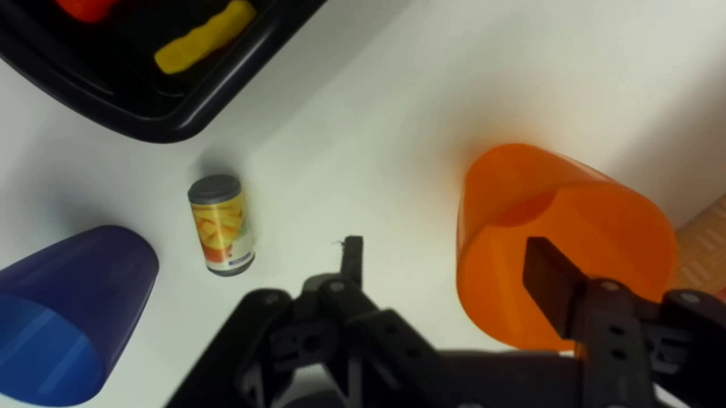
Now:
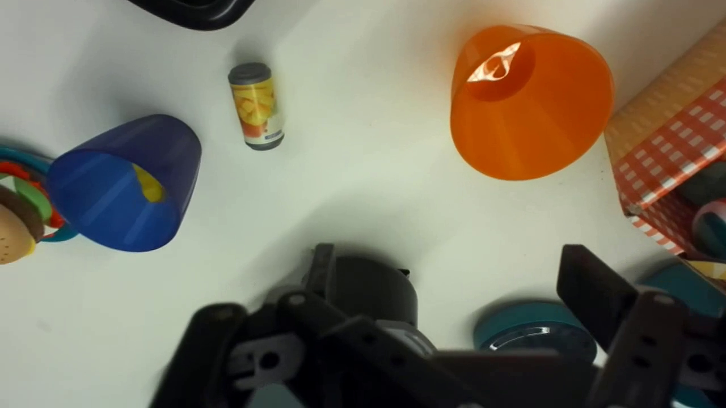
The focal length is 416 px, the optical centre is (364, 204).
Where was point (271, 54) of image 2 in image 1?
[244, 163]
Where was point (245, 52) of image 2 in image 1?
[212, 162]
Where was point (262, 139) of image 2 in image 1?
[225, 265]
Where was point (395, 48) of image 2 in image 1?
[389, 162]
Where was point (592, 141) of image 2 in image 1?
hidden
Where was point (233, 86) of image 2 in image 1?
[194, 205]
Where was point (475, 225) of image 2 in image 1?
hidden
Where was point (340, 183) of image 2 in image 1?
hidden
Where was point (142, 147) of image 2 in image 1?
[67, 281]
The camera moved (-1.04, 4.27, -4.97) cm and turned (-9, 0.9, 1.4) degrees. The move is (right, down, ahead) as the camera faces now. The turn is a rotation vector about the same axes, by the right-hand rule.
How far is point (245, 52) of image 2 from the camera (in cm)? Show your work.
Match in image 1: (212, 162)
Lens distortion: small
Corrected for the turn = (212, 162) rotated by (9, -0.9, -1.4) degrees = (198, 98)
Disparity in x = 198 − 245 = -47 px
Pixels from centre = 198 − 364 = -166 px
Depth = (focal length × move right − pixels from centre × move ahead) ÷ disparity = (416 × (-1.04) − (-166) × (-4.97)) ÷ (-47) = (-432.64 − 825.02) ÷ (-47) = -1257.66 ÷ (-47) = 26.8 cm
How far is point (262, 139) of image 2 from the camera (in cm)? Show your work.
Match in image 1: (225, 265)
Lens distortion: small
Corrected for the turn = (225, 265) rotated by (9, -0.9, -1.4) degrees = (220, 203)
Disparity in y = 203 − 139 = 64 px
Pixels from centre = 203 − 204 = -1 px
Depth = (focal length × move down − pixels from centre × move ahead) ÷ disparity = (416 × 4.27 − (-1) × (-4.97)) ÷ 64 = (1776.32 − 4.97) ÷ 64 = 1771.35 ÷ 64 = 27.7 cm
